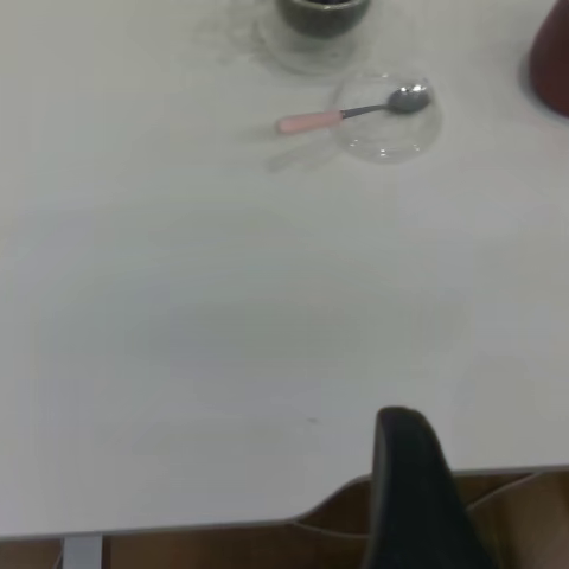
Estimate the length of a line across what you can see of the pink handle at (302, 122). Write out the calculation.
Physical size ≈ 5.2 cm
Edges: (276, 126), (342, 118)
Apparent size = sqrt((342 - 276)^2 + (126 - 118)^2) = 66 px
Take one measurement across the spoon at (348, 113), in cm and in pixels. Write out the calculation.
Physical size ≈ 12.3 cm
Edges: (278, 129), (429, 95)
Apparent size = sqrt((429 - 278)^2 + (129 - 95)^2) = 155 px
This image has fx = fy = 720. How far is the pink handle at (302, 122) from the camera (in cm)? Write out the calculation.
Depth = focal length * physical size / apparent size = 720 * 5.2 / 66 = 56.7 cm
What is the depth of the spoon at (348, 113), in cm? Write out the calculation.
Depth = focal length * physical size / apparent size = 720 * 12.3 / 155 = 57.1 cm
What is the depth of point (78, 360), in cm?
48.3
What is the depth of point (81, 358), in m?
0.484
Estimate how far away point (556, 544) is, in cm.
126.3
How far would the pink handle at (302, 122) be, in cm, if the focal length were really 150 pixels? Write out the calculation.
Depth = focal length * physical size / apparent size = 150 * 5.2 / 66 = 11.8 cm
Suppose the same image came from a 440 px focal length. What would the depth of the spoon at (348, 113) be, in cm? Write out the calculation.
Depth = focal length * physical size / apparent size = 440 * 12.3 / 155 = 34.9 cm
